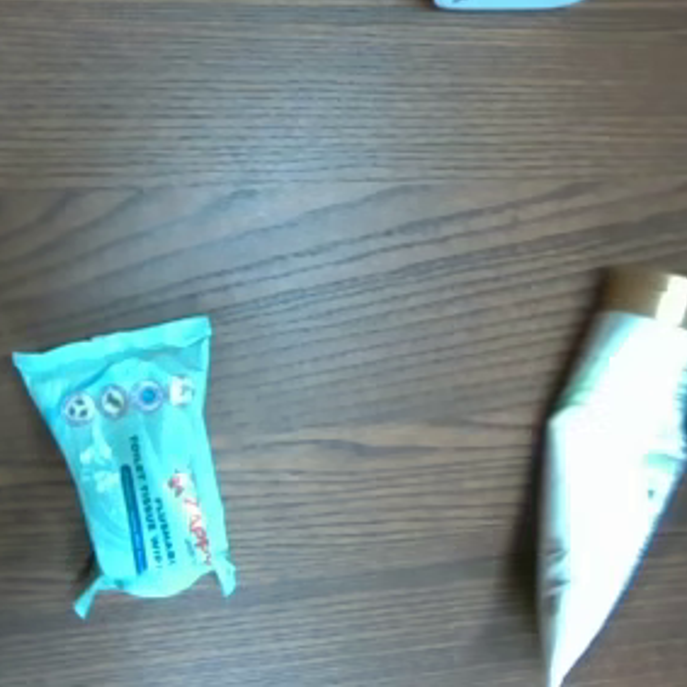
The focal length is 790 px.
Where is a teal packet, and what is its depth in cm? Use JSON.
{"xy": [117, 384], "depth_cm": 35.0}
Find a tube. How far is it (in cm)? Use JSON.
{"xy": [620, 447], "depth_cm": 39.3}
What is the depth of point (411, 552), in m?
0.397
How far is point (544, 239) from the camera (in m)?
0.419
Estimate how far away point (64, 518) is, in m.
0.363
